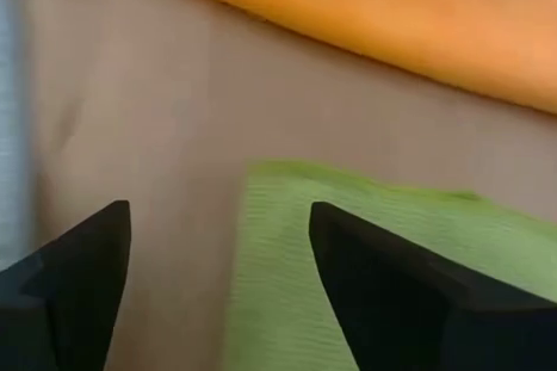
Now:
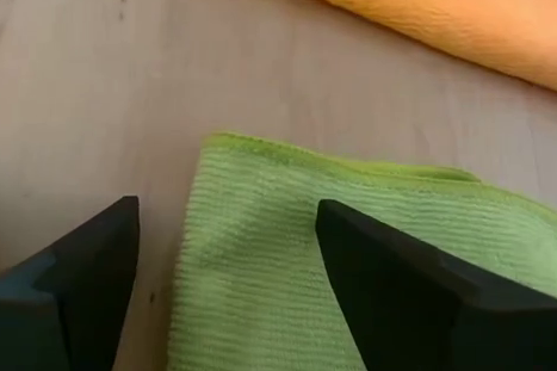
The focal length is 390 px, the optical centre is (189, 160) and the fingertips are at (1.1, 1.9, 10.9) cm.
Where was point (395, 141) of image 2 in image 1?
[418, 171]
